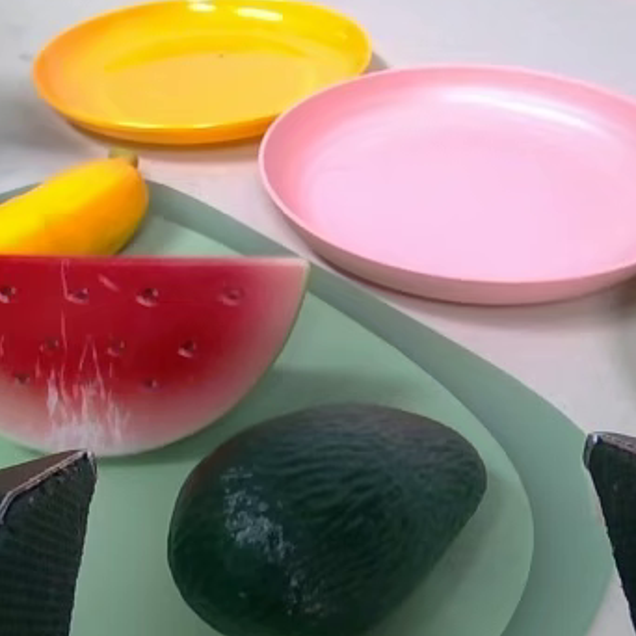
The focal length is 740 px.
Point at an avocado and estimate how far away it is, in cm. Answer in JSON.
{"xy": [322, 514], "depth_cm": 16.2}
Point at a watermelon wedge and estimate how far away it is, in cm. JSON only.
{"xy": [103, 356], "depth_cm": 21.5}
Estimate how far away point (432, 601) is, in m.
0.19
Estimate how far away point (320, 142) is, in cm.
36.1
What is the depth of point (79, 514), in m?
0.10
